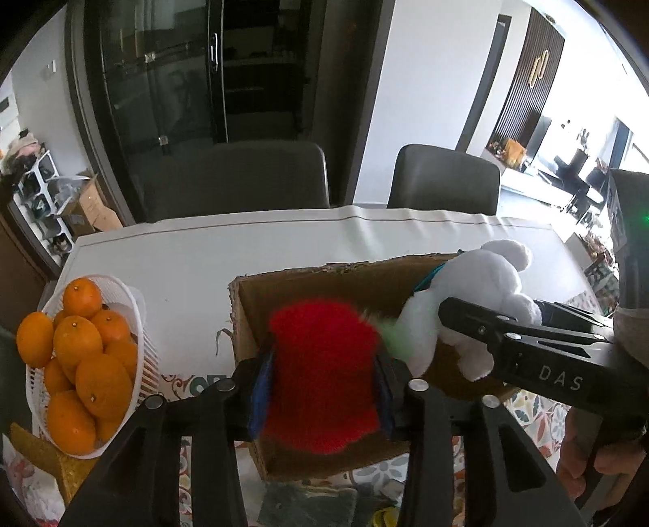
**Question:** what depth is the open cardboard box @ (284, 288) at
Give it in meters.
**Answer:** 0.202 meters

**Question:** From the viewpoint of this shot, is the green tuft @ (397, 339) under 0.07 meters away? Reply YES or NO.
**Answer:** NO

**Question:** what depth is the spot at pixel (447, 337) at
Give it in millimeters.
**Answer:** 141 millimeters

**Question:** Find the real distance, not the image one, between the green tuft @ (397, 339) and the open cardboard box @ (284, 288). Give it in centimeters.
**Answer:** 10.1 centimeters

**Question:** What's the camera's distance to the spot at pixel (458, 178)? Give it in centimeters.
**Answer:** 53.6 centimeters

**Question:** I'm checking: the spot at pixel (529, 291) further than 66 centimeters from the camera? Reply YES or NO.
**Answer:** NO

